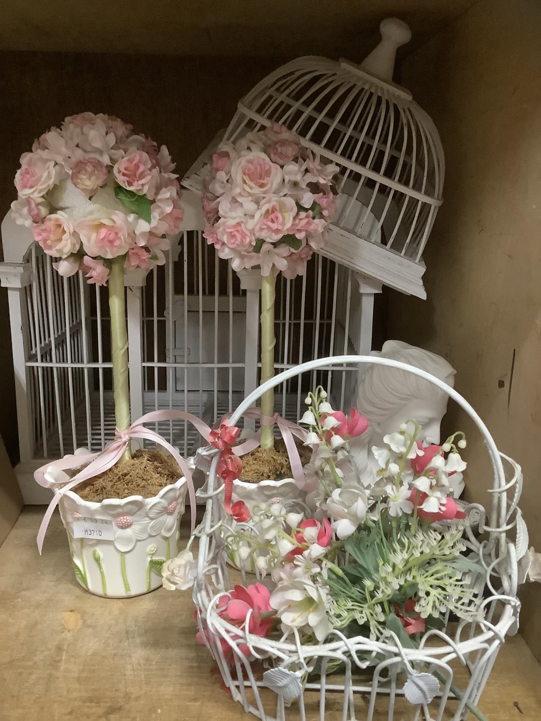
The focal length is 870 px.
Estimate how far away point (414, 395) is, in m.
0.643
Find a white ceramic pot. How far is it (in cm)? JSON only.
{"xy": [128, 541], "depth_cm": 64.3}
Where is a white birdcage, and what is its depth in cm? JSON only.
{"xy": [362, 155], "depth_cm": 72.4}
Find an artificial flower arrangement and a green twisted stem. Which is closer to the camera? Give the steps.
Artificial flower arrangement: pixel (109, 239), depth ~ 60.6 cm
Green twisted stem: pixel (268, 353), depth ~ 68.3 cm
Depths: 60.6 < 68.3
Closer: artificial flower arrangement
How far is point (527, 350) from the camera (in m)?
0.602
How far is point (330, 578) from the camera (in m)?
0.566
